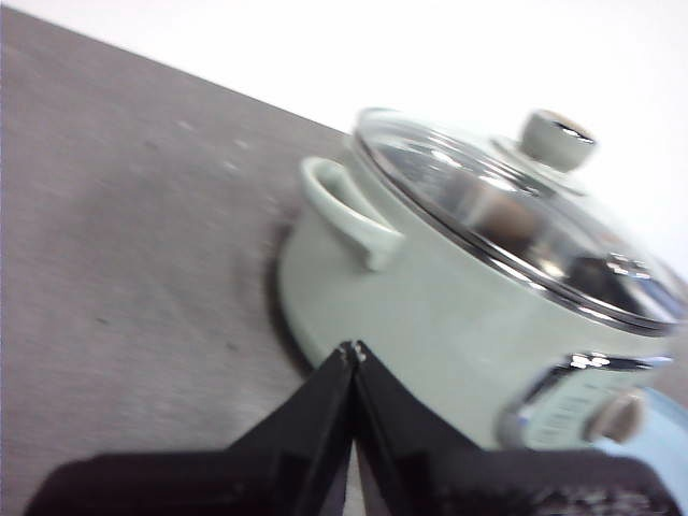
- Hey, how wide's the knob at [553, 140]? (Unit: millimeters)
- 40 mm
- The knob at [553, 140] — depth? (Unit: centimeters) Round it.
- 29 cm
